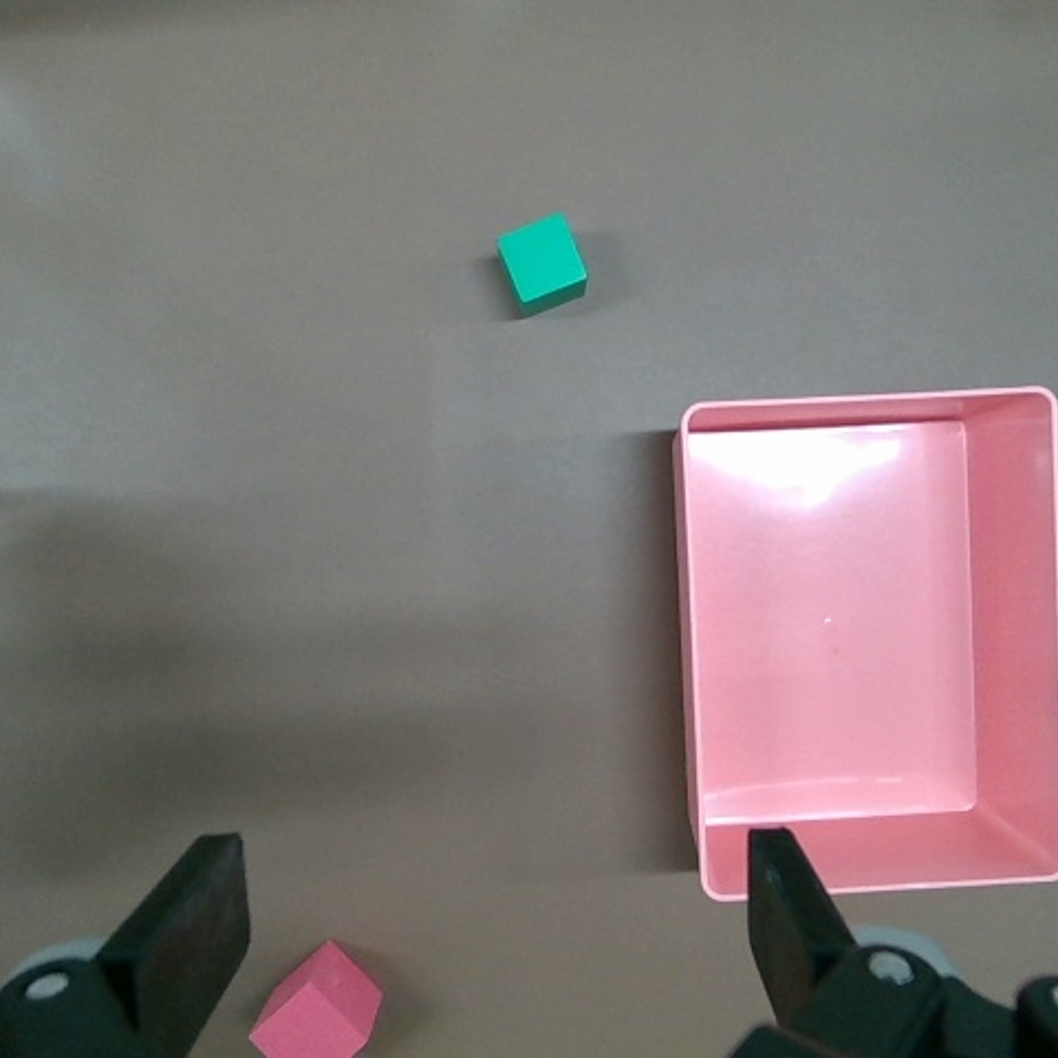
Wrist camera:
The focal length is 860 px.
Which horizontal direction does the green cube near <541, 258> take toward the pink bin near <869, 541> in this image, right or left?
right
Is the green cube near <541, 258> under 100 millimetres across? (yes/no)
yes
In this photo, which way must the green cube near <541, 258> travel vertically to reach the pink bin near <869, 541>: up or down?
down
